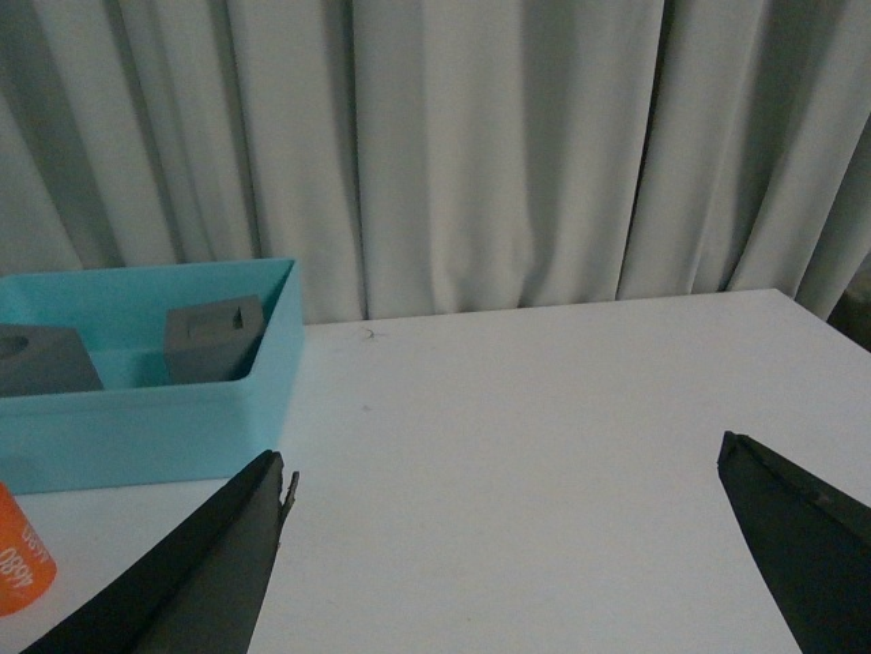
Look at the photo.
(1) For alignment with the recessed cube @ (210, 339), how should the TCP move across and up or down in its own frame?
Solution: 21.5 centimeters to the left; 18.2 centimeters down
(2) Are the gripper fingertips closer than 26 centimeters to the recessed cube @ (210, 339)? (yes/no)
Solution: no
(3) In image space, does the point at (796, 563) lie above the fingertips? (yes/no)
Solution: no
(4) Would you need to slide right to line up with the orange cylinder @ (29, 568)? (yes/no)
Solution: no
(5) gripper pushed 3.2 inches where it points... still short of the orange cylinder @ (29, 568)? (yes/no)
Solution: yes
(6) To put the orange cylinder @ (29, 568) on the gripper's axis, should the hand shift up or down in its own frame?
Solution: down
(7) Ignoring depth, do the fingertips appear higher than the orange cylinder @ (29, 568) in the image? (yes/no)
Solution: yes
